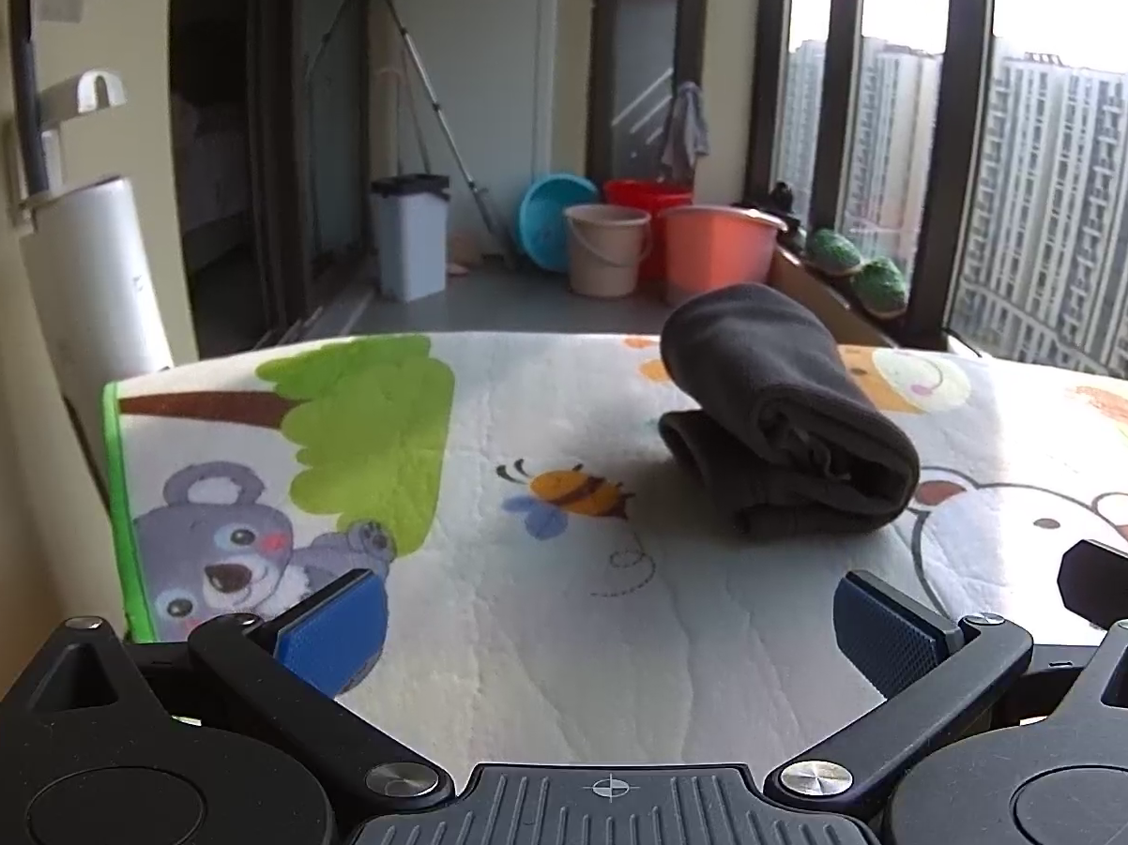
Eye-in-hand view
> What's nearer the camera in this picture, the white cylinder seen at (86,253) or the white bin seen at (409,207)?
Pretty sure it's the white cylinder.
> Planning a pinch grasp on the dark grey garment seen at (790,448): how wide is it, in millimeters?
The dark grey garment seen at (790,448): about 94 millimeters.
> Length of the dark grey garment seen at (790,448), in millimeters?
Somewhere around 160 millimeters.
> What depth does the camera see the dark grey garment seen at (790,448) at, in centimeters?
I'd estimate 33.3 centimeters.
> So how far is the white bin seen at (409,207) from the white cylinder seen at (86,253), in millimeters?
Approximately 1632 millimeters.
